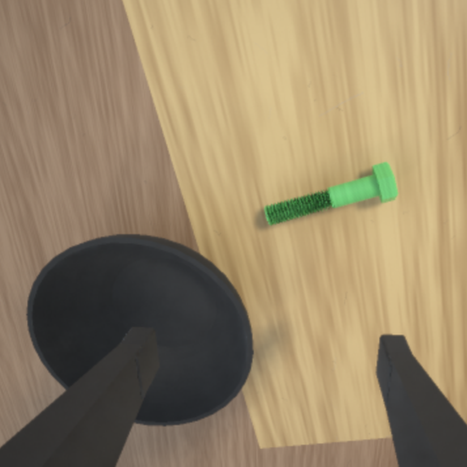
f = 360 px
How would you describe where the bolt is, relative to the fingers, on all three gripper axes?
Right 3.2 cm, up 4.1 cm, forward 7.0 cm

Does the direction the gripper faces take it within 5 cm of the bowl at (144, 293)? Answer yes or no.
No

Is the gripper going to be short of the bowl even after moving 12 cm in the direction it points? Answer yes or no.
No

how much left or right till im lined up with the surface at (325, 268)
Right 2.8 cm

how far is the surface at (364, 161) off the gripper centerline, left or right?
Right 4.7 cm

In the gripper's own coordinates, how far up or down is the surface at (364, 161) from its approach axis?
Up 5.6 cm

